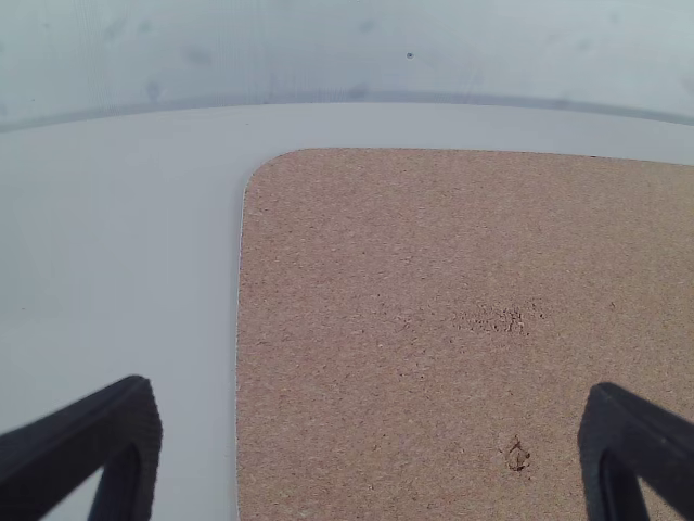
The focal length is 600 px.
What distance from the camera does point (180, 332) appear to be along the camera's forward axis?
27.0 cm

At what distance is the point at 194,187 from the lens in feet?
1.059

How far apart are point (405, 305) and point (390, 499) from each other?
0.096 m

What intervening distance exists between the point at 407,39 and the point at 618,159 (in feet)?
1.146

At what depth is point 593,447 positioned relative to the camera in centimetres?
9.1

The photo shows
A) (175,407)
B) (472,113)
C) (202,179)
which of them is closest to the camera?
(175,407)

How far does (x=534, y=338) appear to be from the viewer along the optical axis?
28.2 cm

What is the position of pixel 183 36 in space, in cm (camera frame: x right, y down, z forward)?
(-21.5, -26.6, 60.0)

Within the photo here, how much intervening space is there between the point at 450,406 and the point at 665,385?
11.8 centimetres

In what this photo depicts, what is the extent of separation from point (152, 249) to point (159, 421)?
0.715 feet

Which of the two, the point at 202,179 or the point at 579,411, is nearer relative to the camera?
the point at 579,411

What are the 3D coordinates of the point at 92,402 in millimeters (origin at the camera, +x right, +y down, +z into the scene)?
(-42, 19, 78)

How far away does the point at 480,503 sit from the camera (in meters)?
0.232

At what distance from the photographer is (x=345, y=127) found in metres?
0.360

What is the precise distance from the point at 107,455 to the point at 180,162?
0.930 ft

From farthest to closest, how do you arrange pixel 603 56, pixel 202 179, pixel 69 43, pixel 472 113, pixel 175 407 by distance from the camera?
pixel 603 56, pixel 69 43, pixel 472 113, pixel 202 179, pixel 175 407

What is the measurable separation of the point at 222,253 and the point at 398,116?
0.484ft

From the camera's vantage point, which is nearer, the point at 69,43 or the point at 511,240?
the point at 511,240

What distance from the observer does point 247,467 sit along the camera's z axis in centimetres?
23.4

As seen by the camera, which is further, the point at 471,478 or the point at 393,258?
the point at 393,258

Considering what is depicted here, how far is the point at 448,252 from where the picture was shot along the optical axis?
30.8 cm

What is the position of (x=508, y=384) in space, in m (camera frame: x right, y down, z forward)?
(0.062, 0.052, 0.266)

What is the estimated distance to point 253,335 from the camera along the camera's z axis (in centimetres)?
27.0
